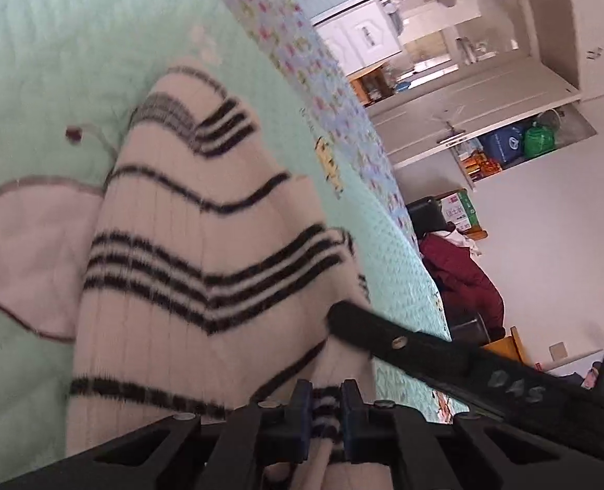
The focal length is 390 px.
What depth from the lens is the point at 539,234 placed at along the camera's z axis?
2028 mm

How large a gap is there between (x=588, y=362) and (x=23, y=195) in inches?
85.66

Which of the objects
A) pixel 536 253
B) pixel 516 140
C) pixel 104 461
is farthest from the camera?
pixel 516 140

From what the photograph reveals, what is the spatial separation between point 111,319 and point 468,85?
124.24 inches

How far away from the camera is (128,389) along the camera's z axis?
0.103m

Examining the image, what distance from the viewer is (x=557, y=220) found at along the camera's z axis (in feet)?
6.577

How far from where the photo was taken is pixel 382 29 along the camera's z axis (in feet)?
6.242

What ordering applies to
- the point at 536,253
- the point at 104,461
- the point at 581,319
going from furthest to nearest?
the point at 536,253 > the point at 581,319 > the point at 104,461

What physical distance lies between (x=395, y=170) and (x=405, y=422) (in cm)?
262.5

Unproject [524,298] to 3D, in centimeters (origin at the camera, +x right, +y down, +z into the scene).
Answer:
(123.8, 26.8, 189.4)

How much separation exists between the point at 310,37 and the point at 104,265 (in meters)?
0.987

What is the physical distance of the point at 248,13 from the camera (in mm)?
519

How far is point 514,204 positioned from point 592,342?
1.010 m

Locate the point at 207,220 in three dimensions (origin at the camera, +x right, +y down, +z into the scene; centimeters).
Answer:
(-4.2, -1.2, 16.9)

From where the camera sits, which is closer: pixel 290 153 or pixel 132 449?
pixel 132 449

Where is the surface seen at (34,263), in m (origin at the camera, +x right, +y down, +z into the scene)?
(-0.086, 0.003, 0.103)

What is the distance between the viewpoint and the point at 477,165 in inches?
98.47

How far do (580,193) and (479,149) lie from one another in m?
0.794

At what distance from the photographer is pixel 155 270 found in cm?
13.1

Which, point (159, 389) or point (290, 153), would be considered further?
point (290, 153)

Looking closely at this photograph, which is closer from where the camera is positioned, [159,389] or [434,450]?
[434,450]

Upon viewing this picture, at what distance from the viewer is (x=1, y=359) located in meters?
0.080

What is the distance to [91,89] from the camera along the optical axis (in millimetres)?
157
